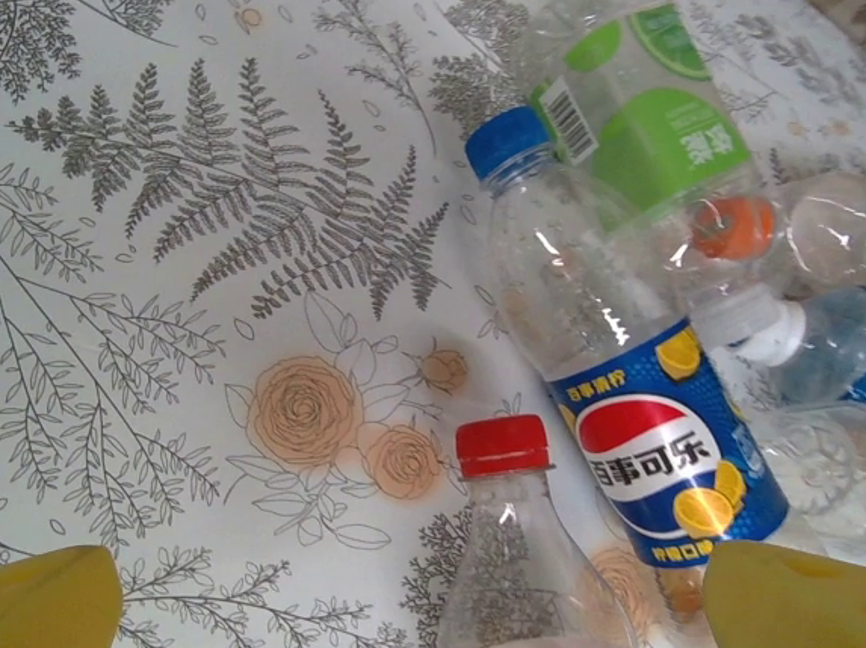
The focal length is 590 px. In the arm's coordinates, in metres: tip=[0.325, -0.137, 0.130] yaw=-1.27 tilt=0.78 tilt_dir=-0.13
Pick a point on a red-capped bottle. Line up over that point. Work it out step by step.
Red-capped bottle: pixel (529, 598)
Spot straight below the gripper: (280, 535)
Offset right in the picture: about 0.066 m
Offset up in the picture: about -0.018 m
Picture right, in the arm's axes = (cos(yaw), sin(yaw)) = (cos(-1.27), sin(-1.27)) = (0.296, -0.955)
Picture up, in the arm's axes = (-sin(yaw), cos(yaw)) = (0.955, 0.296)
Move = offset right * picture right + offset up * picture up = 0.066 * (0.296, -0.955) + (-0.018) * (0.955, 0.296) = (0.002, -0.068) m
Target = tip + move = (0.325, -0.137) + (0.002, -0.068) = (0.327, -0.205) m
Distance to move = sqrt(0.002^2 + (-0.068)^2) = 0.068 m
Already lined up (within 0.02 m)? 0.068 >= 0.02, so no
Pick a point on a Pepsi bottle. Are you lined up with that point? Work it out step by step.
Pepsi bottle: pixel (638, 399)
Spot straight below the gripper: (280, 535)
Offset right in the picture: about 0.107 m
Offset up in the picture: about 0.042 m
Picture right, in the arm's axes = (cos(yaw), sin(yaw)) = (cos(-1.27), sin(-1.27)) = (0.296, -0.955)
Picture up, in the arm's axes = (-sin(yaw), cos(yaw)) = (0.955, 0.296)
Move = offset right * picture right + offset up * picture up = 0.107 * (0.296, -0.955) + 0.042 * (0.955, 0.296) = (0.072, -0.090) m
Target = tip + move = (0.325, -0.137) + (0.072, -0.090) = (0.397, -0.227) m
Distance to move = sqrt(0.072^2 + (-0.090)^2) = 0.115 m
Lined up (within 0.02 m)? 0.115 >= 0.02, so no
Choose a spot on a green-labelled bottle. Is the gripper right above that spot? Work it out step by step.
Green-labelled bottle: pixel (644, 114)
Spot straight below the gripper: (280, 535)
Offset right in the picture: about 0.124 m
Offset up in the picture: about 0.153 m
Picture right, in the arm's axes = (cos(yaw), sin(yaw)) = (cos(-1.27), sin(-1.27)) = (0.296, -0.955)
Picture up, in the arm's axes = (-sin(yaw), cos(yaw)) = (0.955, 0.296)
Move = offset right * picture right + offset up * picture up = 0.124 * (0.296, -0.955) + 0.153 * (0.955, 0.296) = (0.183, -0.073) m
Target = tip + move = (0.325, -0.137) + (0.183, -0.073) = (0.508, -0.210) m
Distance to move = sqrt(0.183^2 + (-0.073)^2) = 0.197 m
Lined up (within 0.02 m)? 0.197 >= 0.02, so no
